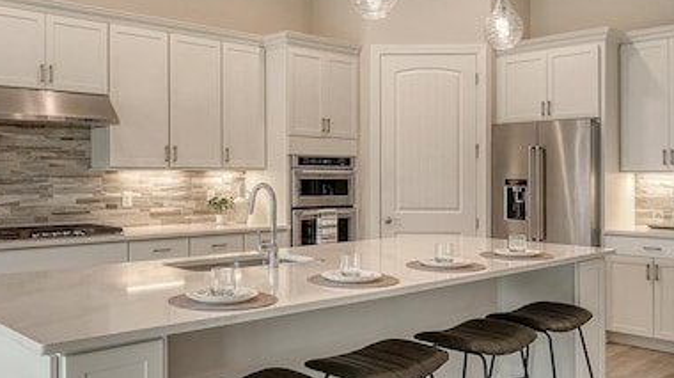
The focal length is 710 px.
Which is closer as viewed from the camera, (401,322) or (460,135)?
(401,322)

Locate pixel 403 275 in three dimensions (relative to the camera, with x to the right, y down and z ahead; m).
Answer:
(0.27, 0.35, 2.85)

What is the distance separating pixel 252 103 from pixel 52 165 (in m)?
1.57

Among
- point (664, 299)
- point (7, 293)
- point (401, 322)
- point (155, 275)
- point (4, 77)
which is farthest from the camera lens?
point (664, 299)

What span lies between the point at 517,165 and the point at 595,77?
0.88 metres

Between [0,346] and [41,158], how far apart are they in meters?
2.86

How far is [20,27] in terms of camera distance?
166 inches

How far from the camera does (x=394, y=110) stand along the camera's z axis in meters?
5.81

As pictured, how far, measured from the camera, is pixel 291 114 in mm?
5425

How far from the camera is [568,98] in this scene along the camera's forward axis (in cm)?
545

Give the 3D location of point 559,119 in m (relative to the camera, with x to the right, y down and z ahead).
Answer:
(1.72, -0.54, 5.48)

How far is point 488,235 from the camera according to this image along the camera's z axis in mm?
5788

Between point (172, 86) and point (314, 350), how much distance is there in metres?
2.71

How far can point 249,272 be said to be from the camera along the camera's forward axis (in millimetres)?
2892

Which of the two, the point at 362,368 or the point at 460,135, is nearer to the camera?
the point at 362,368

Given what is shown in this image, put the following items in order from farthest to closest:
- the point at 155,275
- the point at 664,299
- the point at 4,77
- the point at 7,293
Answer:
the point at 664,299 → the point at 4,77 → the point at 155,275 → the point at 7,293

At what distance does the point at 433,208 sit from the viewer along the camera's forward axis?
5785mm

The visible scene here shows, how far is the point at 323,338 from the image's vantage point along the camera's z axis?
296 centimetres

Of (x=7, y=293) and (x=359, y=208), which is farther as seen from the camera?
(x=359, y=208)

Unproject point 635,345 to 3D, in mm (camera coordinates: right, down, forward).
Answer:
(2197, 1145, 5293)

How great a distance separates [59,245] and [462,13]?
3.59 meters

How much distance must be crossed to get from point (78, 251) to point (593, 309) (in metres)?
2.99

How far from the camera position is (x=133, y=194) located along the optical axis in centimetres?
513
